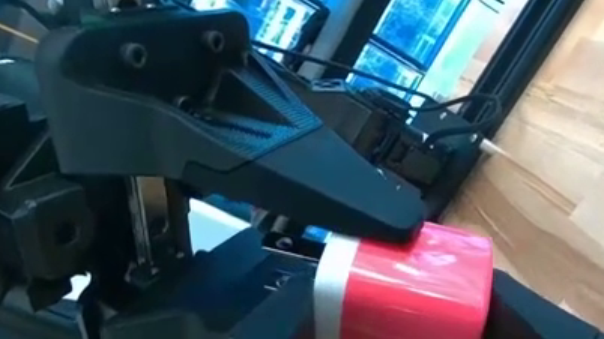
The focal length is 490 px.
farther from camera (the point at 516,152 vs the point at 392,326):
The point at 516,152.
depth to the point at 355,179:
10.9 centimeters.
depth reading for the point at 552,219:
34.9 centimeters.
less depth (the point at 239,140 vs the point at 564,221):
The point at 239,140.
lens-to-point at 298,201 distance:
10.7 centimeters.
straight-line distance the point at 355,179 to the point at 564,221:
29.2 centimeters.
